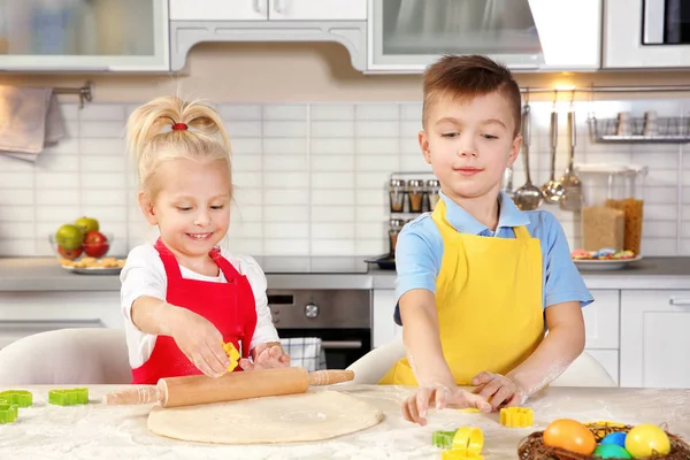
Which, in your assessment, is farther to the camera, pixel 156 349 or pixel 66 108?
pixel 66 108

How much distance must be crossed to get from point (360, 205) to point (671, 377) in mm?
1146

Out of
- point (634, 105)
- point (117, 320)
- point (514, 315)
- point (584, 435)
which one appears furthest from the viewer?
point (634, 105)

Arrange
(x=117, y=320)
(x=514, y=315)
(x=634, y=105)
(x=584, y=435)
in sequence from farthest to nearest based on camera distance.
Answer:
(x=634, y=105)
(x=117, y=320)
(x=514, y=315)
(x=584, y=435)

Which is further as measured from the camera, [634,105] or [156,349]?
[634,105]

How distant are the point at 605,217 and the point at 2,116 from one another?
6.62 feet

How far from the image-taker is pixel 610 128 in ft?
9.82

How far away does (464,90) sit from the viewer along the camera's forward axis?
4.43ft

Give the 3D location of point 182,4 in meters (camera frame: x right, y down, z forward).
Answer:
(-0.49, -0.68, 2.69)

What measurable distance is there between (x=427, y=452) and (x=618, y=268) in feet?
6.02

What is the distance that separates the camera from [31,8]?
2.76 metres

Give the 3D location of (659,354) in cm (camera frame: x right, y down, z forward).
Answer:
(90, 36, 254)

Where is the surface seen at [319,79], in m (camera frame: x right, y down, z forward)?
(-0.09, -0.52, 3.05)

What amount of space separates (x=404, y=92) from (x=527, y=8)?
529mm

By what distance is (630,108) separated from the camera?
2986mm

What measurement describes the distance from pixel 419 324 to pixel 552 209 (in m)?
1.88

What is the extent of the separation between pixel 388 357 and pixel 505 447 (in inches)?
25.6

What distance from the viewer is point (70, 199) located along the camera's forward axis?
3064 mm

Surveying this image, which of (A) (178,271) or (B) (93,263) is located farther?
(B) (93,263)

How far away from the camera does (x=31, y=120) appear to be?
9.77 ft

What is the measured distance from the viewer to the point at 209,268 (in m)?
1.54

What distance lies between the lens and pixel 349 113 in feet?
10.0

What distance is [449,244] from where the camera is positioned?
4.60 ft
